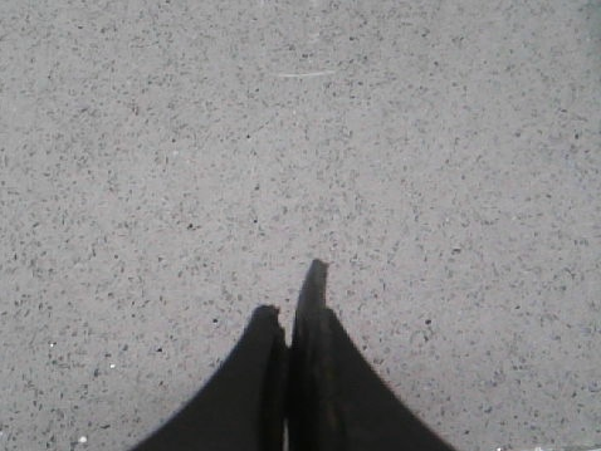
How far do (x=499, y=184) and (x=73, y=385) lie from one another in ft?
0.765

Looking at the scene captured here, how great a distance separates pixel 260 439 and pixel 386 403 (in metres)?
0.019

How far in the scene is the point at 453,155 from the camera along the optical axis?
13.24 inches

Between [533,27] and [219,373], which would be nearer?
[219,373]

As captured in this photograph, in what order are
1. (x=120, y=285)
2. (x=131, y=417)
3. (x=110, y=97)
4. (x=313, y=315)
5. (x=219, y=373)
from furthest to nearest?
(x=110, y=97) → (x=120, y=285) → (x=131, y=417) → (x=313, y=315) → (x=219, y=373)

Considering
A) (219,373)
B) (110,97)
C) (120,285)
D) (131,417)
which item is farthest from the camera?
(110,97)

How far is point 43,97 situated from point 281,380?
293 millimetres

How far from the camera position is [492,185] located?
32.9cm

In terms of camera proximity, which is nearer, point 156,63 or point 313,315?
point 313,315

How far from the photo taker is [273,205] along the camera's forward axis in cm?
32.0

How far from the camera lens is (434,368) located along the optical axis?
28.6cm

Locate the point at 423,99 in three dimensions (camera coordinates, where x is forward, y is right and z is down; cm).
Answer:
(35.2, 7.0, -7.2)

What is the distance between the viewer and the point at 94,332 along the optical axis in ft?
0.948

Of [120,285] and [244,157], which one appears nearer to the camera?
[120,285]

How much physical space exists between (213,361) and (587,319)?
17.8 cm

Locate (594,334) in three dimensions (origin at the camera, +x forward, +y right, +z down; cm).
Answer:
(29.4, 13.8, 5.1)

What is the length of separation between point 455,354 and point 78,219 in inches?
7.76

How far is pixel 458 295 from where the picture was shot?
0.301 m

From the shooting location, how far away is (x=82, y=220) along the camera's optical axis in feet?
1.031

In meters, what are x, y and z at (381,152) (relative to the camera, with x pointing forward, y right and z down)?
(0.336, 0.044, -0.040)

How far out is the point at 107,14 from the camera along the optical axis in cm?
37.5

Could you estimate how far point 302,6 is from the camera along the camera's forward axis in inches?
14.96

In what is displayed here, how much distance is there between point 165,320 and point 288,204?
0.085m
